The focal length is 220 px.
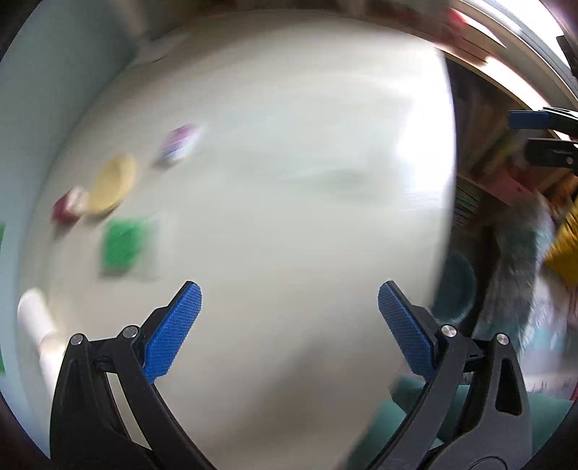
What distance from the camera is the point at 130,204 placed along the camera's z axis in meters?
0.192

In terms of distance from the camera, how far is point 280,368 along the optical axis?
5.33 inches

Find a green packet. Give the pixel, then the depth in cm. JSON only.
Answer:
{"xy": [125, 246], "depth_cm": 17.5}

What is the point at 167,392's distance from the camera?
5.19 inches

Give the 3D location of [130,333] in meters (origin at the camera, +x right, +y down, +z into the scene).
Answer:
(-0.060, 0.040, 0.060)

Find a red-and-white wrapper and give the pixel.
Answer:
(69,206)

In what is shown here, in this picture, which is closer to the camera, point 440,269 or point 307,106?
point 440,269

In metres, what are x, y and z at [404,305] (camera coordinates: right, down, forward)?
(0.050, 0.034, 0.083)

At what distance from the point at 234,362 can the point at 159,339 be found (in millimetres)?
96

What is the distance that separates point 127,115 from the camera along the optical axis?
9.88 inches

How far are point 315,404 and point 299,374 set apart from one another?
0.029 m

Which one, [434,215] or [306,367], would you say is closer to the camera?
[306,367]

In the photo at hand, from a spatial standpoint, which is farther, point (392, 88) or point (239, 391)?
point (392, 88)

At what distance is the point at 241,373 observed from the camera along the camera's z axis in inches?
5.35

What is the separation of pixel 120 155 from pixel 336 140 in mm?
254

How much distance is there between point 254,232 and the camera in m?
0.168

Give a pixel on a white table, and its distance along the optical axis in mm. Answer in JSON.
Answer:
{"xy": [289, 145], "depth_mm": 190}

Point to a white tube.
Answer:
[36,318]

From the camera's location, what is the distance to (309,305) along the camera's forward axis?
0.148 metres

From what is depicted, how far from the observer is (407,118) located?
0.191 metres

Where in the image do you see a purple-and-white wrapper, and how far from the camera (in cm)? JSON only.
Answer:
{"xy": [179, 143], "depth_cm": 20.7}
